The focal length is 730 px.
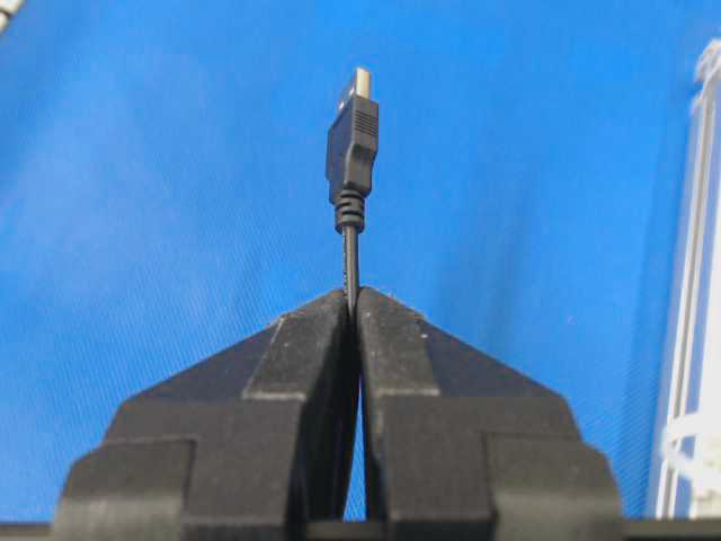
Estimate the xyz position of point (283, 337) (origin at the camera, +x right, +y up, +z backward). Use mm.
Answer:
(-12, -9, -120)

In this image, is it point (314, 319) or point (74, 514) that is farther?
point (314, 319)

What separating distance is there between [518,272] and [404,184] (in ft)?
0.158

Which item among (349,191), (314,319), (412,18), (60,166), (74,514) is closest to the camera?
(74,514)

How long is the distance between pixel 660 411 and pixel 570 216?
0.069 m

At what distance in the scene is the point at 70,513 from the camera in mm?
78

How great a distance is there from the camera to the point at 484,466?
79 millimetres

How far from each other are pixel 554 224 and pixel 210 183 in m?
0.115

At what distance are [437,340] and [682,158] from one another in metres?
0.179

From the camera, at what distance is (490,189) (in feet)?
0.813

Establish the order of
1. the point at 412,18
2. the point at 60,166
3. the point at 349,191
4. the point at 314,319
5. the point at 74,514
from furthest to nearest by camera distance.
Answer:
the point at 412,18
the point at 60,166
the point at 349,191
the point at 314,319
the point at 74,514

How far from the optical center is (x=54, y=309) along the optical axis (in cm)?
22.1

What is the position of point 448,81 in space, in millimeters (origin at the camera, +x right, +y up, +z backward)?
(34, 73, -267)

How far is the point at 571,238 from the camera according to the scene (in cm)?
24.1

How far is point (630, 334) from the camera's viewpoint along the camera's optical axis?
0.227 meters

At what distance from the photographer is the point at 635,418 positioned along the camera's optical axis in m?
0.216

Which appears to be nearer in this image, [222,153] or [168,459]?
[168,459]

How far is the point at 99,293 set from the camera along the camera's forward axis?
0.224 metres

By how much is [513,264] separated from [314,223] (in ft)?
0.215

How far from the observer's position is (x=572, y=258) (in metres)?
0.238

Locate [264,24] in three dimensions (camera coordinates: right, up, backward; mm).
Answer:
(-34, 96, -274)

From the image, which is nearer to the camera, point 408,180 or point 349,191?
point 349,191

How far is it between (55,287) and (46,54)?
9.4 centimetres
